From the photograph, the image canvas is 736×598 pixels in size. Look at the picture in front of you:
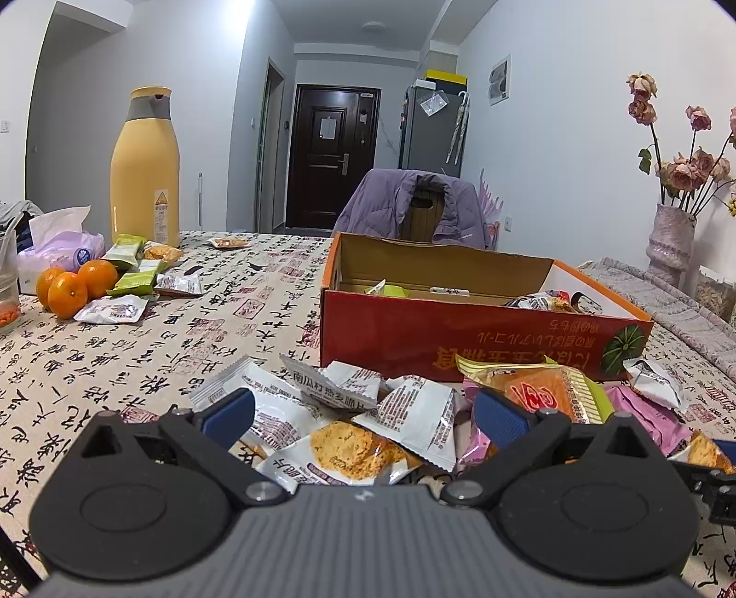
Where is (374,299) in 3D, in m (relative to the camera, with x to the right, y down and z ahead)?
(0.006, -0.005, 0.232)

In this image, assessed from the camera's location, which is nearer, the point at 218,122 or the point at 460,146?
the point at 218,122

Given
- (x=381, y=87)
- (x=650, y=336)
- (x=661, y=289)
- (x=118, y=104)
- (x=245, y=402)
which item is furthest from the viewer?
(x=381, y=87)

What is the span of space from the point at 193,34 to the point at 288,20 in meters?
1.459

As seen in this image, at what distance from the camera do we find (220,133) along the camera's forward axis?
228.8 cm

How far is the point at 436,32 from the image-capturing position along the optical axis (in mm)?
2655

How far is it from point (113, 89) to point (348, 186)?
3.260 meters

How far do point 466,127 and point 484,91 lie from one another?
481 mm

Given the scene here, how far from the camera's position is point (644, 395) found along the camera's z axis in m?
0.210

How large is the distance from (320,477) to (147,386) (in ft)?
0.500

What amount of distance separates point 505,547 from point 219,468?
0.058m

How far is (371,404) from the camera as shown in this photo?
18.5cm

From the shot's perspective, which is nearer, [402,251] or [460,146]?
[402,251]

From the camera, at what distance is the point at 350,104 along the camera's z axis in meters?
4.085

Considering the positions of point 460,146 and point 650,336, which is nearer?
point 650,336

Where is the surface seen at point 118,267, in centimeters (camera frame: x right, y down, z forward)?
(-31.9, -5.1, 36.1)

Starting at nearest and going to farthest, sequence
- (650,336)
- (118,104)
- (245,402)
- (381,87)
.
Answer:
(245,402), (650,336), (118,104), (381,87)

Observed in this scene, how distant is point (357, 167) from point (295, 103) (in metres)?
1.277

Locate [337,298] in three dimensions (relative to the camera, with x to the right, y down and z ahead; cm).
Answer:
(-1.9, -0.6, 23.3)

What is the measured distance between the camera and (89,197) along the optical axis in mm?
2347

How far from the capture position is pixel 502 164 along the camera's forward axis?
1981 mm

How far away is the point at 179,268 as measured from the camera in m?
0.462

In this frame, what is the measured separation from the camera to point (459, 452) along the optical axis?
0.631 ft
